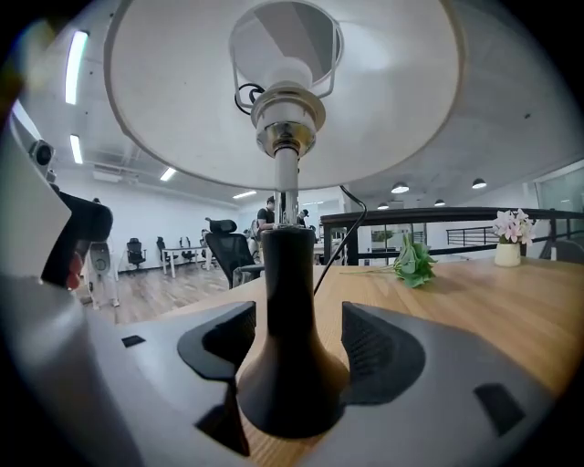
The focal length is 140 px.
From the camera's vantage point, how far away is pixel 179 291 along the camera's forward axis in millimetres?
2181

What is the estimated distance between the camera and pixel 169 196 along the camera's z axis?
4405 millimetres

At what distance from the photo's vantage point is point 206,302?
263 millimetres

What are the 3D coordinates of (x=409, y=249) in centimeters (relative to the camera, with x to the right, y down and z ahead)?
(30.6, 3.9, 30.3)

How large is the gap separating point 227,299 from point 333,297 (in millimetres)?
248

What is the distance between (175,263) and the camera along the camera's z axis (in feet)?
14.693

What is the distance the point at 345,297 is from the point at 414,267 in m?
0.193

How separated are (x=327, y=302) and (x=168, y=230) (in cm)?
653.1

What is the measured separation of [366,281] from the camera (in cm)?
38.8

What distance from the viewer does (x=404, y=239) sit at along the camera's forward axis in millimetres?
347

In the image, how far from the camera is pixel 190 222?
17.025 ft

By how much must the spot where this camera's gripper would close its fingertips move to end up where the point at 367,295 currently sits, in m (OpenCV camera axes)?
(0.179, 0.091, 0.181)

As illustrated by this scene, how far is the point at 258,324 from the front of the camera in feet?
0.664

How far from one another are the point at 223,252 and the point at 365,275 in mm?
1043

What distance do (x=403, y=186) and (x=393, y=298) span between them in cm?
453.3

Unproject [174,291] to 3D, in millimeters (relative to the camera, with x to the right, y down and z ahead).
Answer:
(-2399, 1144, 2154)

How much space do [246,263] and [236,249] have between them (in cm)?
16.7

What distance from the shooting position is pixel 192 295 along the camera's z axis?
2087 millimetres

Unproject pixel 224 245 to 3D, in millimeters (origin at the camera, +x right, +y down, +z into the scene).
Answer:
(-599, 96, 1109)
